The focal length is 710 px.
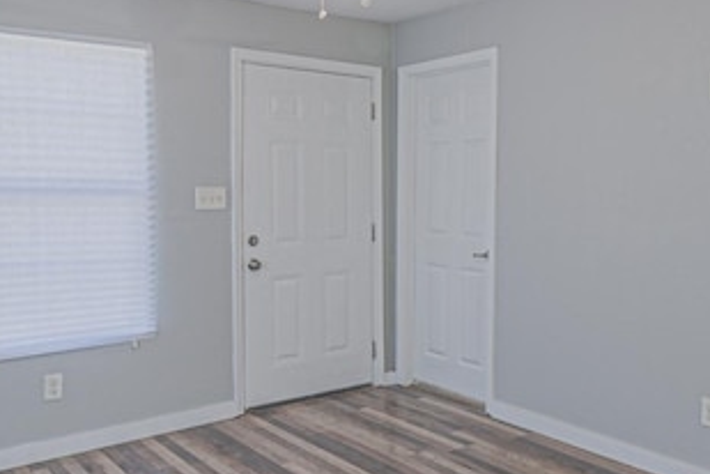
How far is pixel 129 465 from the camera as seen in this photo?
3.63 meters

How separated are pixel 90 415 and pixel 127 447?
251mm

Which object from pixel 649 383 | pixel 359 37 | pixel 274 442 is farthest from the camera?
pixel 359 37

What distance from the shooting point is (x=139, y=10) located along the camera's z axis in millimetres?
3834

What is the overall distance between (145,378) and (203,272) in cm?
63

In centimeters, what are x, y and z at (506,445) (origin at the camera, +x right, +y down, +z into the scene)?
(80, 107, 371)

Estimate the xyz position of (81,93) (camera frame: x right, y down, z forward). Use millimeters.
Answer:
(-1371, -737, 3683)

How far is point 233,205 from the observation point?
420 centimetres

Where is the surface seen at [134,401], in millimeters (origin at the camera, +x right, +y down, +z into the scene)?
(-1160, 864, 3990)

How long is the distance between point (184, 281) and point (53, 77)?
1.27m

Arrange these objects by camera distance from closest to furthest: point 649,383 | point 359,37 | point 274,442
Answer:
point 649,383
point 274,442
point 359,37

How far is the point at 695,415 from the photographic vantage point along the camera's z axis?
309 centimetres

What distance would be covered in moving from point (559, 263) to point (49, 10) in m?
2.88

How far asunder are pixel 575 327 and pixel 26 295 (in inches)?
107

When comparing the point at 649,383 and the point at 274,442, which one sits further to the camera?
the point at 274,442

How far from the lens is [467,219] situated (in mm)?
4388

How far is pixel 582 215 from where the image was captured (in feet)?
11.6

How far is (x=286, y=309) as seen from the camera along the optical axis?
14.7 ft

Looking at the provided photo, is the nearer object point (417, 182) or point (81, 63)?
point (81, 63)

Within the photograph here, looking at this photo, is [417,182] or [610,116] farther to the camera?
[417,182]

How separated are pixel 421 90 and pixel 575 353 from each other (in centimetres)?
199

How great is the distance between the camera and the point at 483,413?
4212mm

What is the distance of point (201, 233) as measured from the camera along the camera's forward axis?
4.11 m
